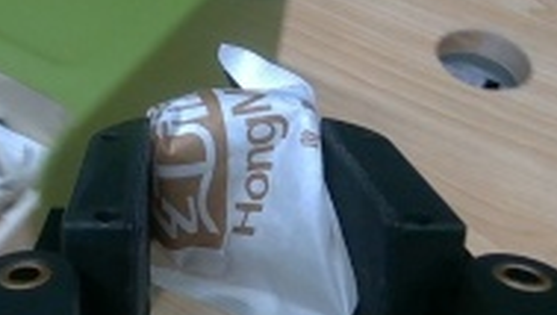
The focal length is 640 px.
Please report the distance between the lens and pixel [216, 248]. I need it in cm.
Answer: 8.7
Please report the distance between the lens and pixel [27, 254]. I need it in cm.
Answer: 7.0
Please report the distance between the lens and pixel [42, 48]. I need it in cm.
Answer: 15.4
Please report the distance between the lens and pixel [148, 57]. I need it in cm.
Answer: 15.4
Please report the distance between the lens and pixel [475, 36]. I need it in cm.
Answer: 38.9
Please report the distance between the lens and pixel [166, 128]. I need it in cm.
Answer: 8.8
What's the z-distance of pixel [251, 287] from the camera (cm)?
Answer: 8.7
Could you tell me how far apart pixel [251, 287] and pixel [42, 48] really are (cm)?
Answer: 9.7
